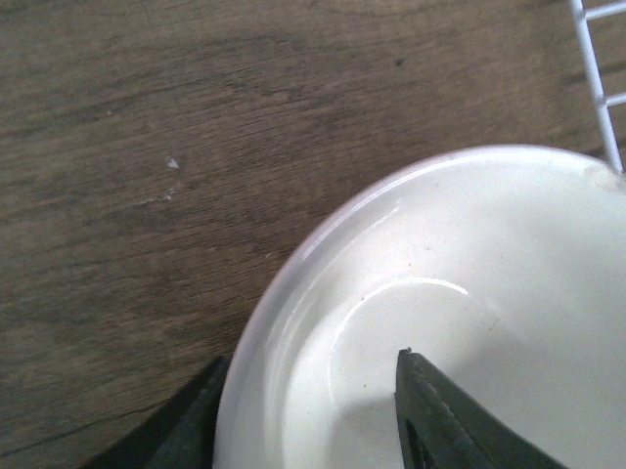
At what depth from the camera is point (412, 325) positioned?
117mm

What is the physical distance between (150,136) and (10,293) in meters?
0.066

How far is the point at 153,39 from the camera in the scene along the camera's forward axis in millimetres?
125

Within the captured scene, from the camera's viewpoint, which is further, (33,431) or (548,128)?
(548,128)

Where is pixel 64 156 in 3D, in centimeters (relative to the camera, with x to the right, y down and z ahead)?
(-8.1, -2.6, 12.1)

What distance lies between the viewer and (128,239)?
0.124 metres

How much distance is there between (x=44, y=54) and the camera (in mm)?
121

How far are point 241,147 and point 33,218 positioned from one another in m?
0.069

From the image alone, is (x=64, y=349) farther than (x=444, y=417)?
Yes

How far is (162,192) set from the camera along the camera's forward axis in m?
0.125

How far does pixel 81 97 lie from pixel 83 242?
0.047 meters

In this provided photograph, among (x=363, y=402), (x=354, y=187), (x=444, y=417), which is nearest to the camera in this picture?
(x=444, y=417)

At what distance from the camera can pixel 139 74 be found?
4.91 inches

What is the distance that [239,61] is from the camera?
0.129 meters

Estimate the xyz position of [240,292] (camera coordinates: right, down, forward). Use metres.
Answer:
(-0.026, 0.018, 0.128)

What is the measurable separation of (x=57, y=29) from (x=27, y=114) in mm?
29

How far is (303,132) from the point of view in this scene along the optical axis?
0.131m

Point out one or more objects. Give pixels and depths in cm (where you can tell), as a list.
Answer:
- cream bowl [489, 254]: 10.9 cm
- rack wire [592, 68]
